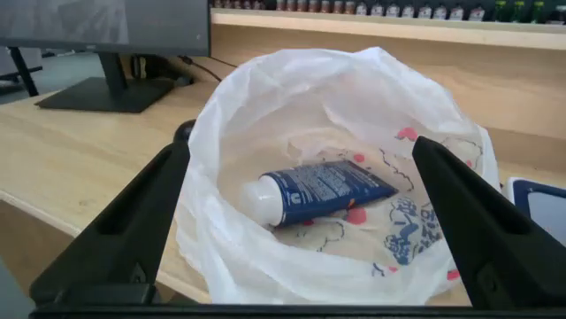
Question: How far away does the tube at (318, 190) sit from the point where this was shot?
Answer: Depth: 31.7 cm.

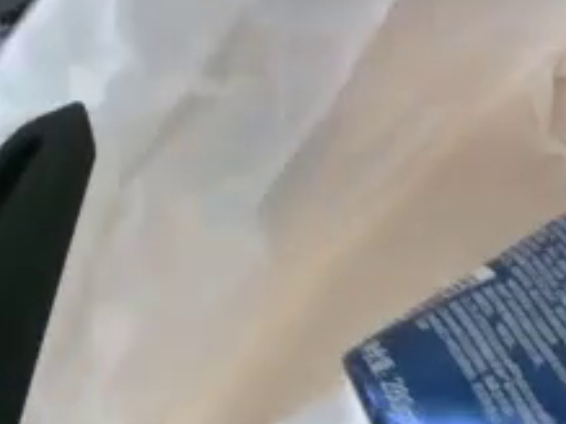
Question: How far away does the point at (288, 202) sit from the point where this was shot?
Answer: Depth: 25.8 cm.

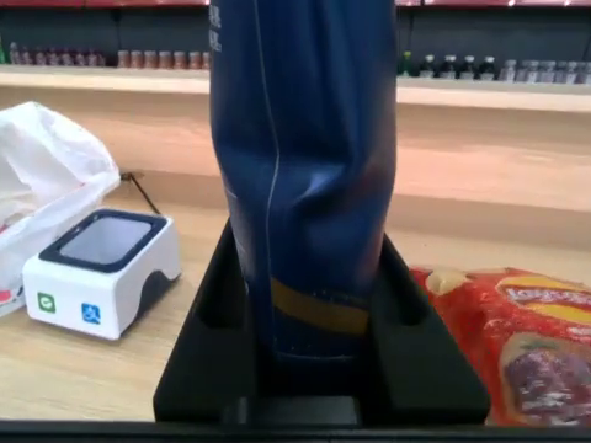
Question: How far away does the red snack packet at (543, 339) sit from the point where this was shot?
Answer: Depth: 25.7 cm.

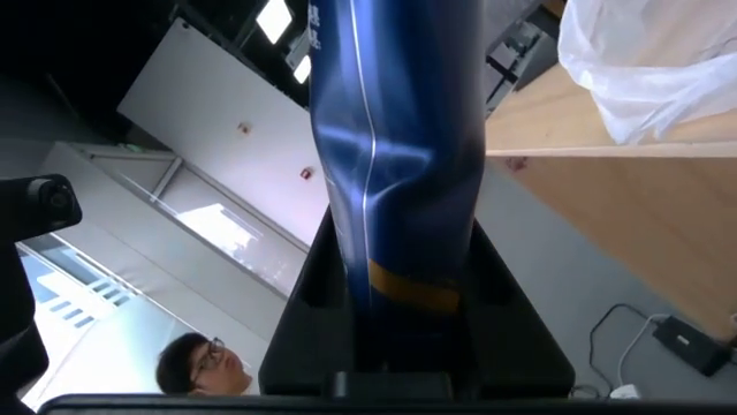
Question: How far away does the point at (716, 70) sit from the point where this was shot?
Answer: Depth: 25.0 cm.

